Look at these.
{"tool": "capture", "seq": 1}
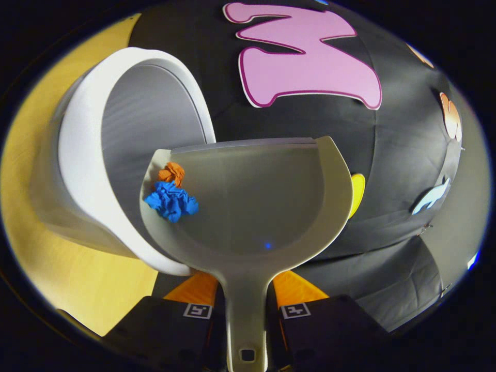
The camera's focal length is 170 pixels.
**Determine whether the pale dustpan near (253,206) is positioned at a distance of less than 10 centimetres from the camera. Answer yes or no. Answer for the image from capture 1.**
No

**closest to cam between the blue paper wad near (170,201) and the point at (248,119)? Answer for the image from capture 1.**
The blue paper wad near (170,201)

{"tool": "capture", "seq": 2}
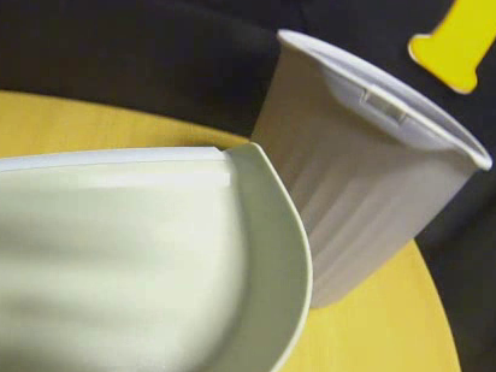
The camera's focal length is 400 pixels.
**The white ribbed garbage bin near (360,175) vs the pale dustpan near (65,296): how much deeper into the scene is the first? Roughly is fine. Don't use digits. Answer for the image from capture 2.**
Twelve centimetres

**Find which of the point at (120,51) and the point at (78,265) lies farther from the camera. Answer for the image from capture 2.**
The point at (120,51)

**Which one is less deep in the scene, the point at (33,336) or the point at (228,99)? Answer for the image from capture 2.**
The point at (33,336)

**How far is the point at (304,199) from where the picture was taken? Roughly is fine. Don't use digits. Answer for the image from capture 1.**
Fifteen centimetres

